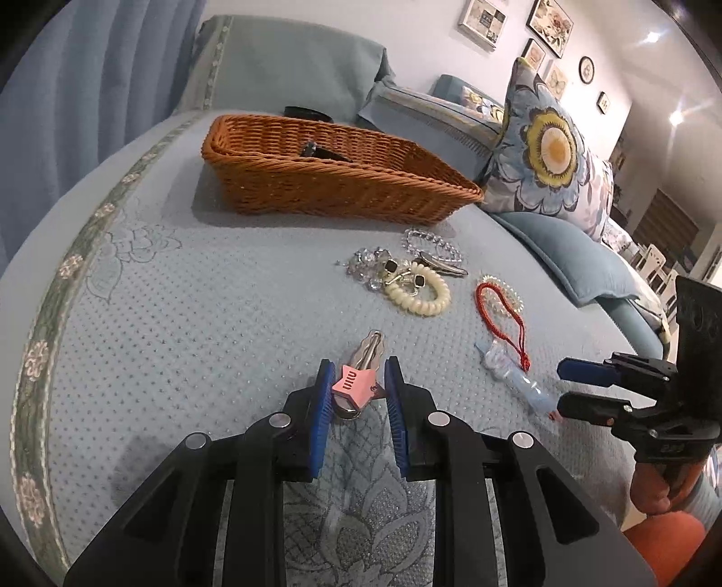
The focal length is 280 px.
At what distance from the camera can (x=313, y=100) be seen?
2.969 feet

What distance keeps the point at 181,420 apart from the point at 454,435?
0.364 feet

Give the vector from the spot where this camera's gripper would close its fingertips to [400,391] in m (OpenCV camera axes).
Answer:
(0.015, -0.002, -0.037)

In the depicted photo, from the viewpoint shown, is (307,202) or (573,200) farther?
(573,200)

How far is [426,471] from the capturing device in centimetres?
6.4

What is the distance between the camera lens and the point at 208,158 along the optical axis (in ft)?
0.524

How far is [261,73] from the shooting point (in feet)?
2.498

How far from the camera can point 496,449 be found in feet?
0.218

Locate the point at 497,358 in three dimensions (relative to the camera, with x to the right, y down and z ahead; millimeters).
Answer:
(102, 44, 185)

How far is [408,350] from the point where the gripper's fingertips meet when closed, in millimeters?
48

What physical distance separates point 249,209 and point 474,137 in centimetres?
60.6

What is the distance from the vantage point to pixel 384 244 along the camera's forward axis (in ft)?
0.821

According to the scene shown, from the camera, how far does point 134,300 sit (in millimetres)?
128

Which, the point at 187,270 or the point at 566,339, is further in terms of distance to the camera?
the point at 566,339

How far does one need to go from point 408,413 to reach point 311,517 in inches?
2.52

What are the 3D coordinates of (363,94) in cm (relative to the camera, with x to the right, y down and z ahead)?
(1.4, -87.5, 95.8)

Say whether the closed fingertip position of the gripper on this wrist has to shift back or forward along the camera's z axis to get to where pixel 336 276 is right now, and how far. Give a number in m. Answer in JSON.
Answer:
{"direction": "forward", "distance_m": 0.067}

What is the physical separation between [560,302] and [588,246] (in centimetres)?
25.4

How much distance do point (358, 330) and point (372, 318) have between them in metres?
0.016

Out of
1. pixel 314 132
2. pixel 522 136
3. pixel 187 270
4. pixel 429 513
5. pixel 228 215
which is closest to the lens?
pixel 429 513

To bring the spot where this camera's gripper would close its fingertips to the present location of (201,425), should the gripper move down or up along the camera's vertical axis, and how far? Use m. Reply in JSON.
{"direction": "down", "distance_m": 0.021}

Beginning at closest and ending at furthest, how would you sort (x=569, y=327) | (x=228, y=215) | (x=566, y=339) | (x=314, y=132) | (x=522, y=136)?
(x=228, y=215) → (x=566, y=339) → (x=569, y=327) → (x=314, y=132) → (x=522, y=136)

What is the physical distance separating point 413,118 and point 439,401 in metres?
0.893

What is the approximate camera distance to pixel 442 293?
20.9 cm

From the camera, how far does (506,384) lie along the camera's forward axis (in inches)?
6.66

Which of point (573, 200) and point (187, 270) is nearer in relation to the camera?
point (187, 270)

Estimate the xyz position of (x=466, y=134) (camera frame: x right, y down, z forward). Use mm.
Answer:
(271, -418, 582)
